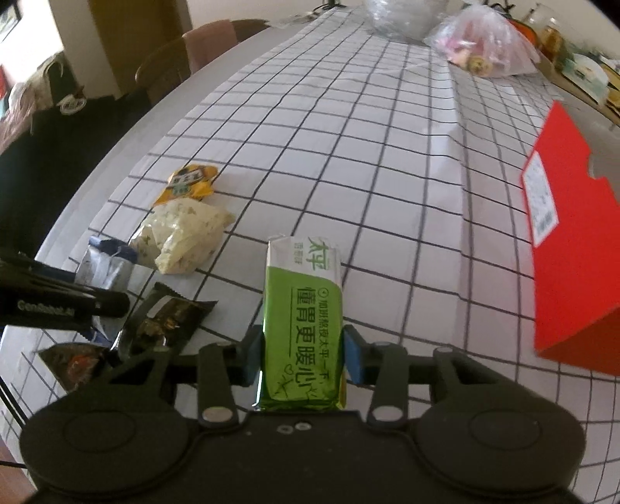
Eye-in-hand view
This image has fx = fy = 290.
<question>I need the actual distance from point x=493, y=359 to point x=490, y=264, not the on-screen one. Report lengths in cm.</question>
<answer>Close to 7.7 cm.</answer>
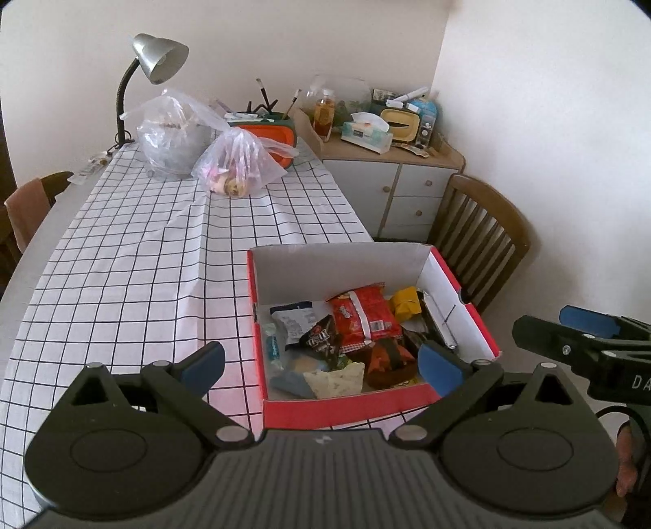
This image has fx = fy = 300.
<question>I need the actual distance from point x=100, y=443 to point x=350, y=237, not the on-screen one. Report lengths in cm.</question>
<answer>Close to 58.8 cm.</answer>
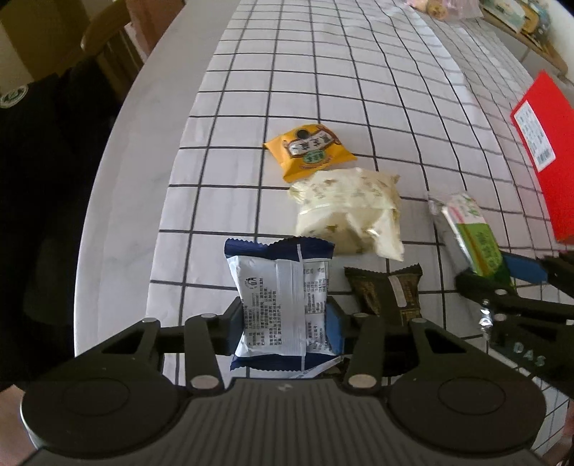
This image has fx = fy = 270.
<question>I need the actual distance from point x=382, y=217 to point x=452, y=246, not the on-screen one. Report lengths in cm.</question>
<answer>Close to 7.9 cm.</answer>
